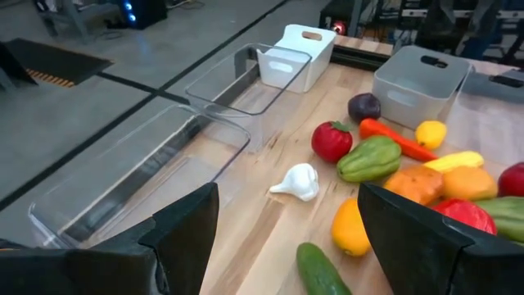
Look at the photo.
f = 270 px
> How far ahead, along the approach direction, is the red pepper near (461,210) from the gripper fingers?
185 mm
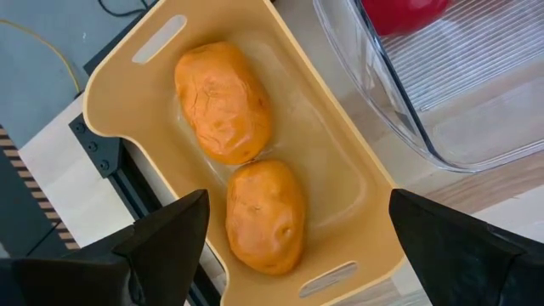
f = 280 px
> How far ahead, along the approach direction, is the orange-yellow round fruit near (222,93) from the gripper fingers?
87 mm
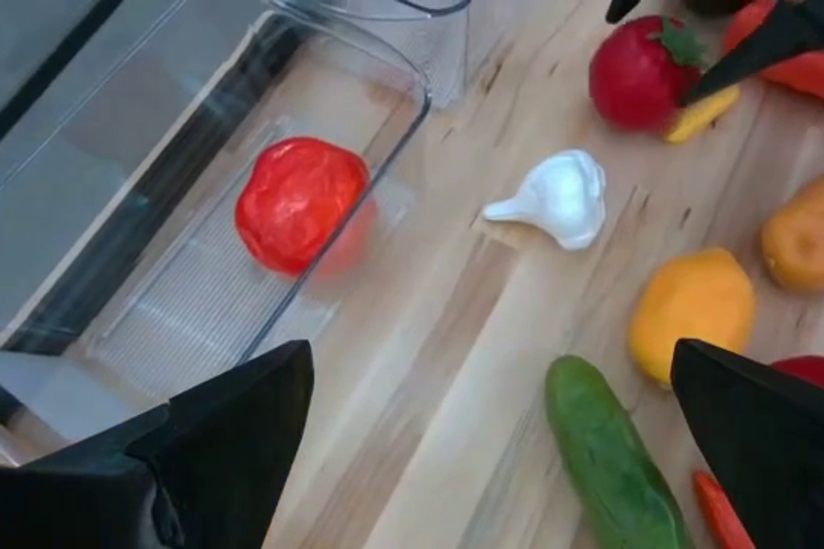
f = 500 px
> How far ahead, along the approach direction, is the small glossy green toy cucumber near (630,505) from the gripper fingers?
89 mm
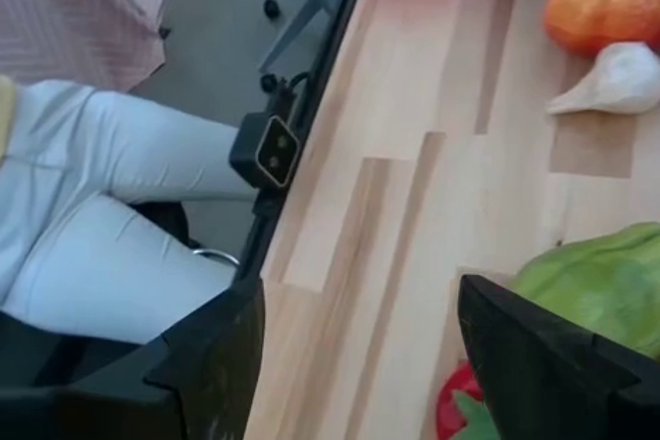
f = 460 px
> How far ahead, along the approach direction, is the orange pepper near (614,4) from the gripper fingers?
205 mm
